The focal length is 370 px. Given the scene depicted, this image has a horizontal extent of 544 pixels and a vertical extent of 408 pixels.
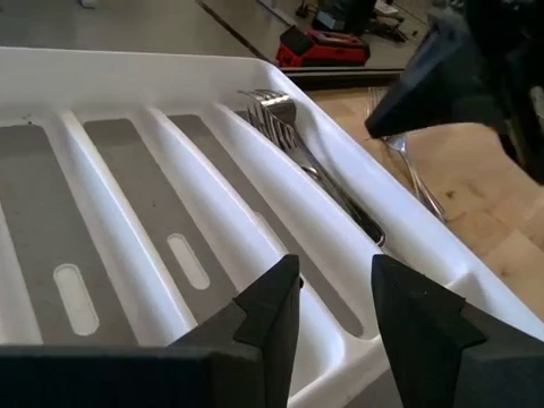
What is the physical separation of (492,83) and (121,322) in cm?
24.4

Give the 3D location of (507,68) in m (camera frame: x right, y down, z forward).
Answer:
(0.132, -0.076, 0.195)

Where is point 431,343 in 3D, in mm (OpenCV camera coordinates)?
(29, 26, 65)

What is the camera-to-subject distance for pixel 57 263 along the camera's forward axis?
0.694ft

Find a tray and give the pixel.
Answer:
[333,354]

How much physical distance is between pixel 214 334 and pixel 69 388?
27 mm

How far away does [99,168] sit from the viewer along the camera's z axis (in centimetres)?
25.1

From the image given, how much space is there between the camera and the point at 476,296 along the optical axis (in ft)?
0.72

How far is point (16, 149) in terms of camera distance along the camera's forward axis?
257mm

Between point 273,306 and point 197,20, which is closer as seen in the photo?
point 273,306

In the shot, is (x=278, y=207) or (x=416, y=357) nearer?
(x=416, y=357)

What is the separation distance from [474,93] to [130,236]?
0.722 ft

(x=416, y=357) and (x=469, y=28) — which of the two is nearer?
(x=416, y=357)

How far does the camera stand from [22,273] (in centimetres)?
20.2

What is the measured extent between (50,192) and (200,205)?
0.302 feet

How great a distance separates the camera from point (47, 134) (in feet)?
0.90

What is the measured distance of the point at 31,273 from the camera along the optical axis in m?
0.20

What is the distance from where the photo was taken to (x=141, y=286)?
21.2 cm
